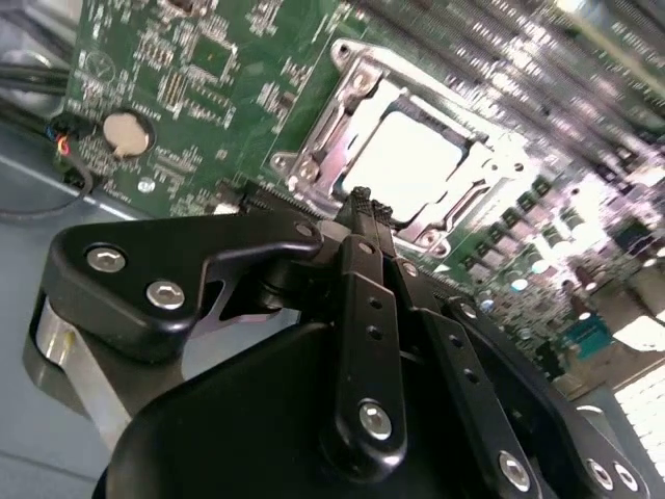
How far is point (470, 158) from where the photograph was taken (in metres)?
0.179

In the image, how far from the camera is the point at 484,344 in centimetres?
10.5

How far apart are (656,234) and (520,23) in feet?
0.407

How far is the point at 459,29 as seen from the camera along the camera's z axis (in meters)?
0.154

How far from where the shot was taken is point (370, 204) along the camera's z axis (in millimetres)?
155

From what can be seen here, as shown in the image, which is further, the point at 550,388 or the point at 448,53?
the point at 448,53

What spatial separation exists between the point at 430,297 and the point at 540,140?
10.9 cm

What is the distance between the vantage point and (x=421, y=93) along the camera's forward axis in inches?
6.61

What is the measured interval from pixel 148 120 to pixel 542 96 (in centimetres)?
17.0

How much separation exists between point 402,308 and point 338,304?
0.070 ft

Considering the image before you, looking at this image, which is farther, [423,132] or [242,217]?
[423,132]

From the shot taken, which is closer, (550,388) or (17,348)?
(550,388)

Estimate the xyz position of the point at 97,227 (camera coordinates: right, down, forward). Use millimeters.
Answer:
(-45, -4, 78)

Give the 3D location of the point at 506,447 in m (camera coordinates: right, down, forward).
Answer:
(0.029, 0.033, 0.068)

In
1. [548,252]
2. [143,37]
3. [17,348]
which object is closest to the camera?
[17,348]

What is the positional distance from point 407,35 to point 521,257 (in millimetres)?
126

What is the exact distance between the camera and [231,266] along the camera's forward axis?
0.304 feet

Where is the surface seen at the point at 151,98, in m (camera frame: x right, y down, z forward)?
(-0.079, -0.065, 0.179)

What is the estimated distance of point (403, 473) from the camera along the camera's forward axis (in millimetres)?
64

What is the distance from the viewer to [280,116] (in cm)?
18.0

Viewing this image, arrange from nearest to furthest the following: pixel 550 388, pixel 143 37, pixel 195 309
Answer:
pixel 195 309
pixel 550 388
pixel 143 37

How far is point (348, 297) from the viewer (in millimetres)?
90

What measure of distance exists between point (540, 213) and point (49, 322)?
19.3 centimetres
